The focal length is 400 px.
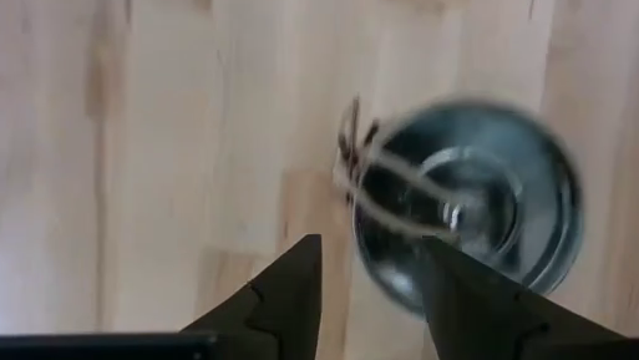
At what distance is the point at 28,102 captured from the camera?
22.9cm

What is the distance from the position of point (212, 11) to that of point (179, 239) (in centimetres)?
12.7

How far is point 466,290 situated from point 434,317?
0.070ft

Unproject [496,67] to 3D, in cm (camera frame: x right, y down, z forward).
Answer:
(9.6, -6.1, 21.5)

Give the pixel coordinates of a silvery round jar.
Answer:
[470,218]

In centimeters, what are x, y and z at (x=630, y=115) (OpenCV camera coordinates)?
(17.2, -3.6, 21.4)

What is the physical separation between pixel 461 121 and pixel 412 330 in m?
0.141

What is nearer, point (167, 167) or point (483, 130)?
point (483, 130)

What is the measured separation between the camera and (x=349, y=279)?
230mm

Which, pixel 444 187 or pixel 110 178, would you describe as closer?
pixel 444 187

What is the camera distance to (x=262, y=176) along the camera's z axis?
22.7 cm

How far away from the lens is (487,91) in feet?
0.711

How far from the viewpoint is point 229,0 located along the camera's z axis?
0.719ft

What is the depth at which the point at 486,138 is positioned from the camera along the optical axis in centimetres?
14.1

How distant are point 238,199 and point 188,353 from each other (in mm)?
196

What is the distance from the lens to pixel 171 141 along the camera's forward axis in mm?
227

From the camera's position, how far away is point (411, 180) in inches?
5.70
